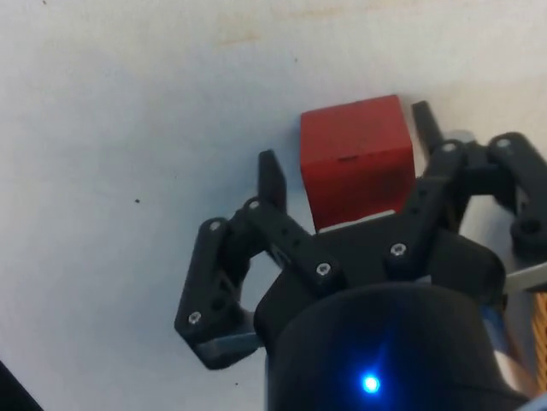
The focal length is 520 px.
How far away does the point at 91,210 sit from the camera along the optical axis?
0.312 m

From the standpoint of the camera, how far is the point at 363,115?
24.9 centimetres

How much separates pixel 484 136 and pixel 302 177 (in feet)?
0.349

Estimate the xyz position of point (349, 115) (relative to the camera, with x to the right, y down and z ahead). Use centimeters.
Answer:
(3.6, -4.8, 25.3)

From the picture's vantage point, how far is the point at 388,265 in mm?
137

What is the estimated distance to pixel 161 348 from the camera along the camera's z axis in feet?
1.290

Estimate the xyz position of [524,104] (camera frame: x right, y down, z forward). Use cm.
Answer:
(12.3, -5.5, 25.9)

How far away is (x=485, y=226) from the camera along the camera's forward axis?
307mm

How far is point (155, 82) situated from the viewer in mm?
260

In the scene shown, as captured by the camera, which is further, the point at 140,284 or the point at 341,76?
the point at 140,284

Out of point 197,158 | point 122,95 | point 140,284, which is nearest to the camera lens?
point 122,95

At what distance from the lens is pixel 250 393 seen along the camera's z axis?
424mm

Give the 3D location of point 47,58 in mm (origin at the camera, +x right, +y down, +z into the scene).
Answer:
(-111, -76, 255)

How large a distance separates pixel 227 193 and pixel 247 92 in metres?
0.065

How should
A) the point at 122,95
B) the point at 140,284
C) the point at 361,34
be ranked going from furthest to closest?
the point at 140,284 > the point at 122,95 > the point at 361,34

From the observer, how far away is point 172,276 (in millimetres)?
345

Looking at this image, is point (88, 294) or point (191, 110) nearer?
point (191, 110)

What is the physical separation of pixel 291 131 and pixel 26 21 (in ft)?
0.448

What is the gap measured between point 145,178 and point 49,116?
0.058 m

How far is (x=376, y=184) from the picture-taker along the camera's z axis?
22.9 cm

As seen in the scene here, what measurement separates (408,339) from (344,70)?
0.568 feet

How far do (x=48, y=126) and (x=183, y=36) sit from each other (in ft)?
0.301

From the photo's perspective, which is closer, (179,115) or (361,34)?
(361,34)
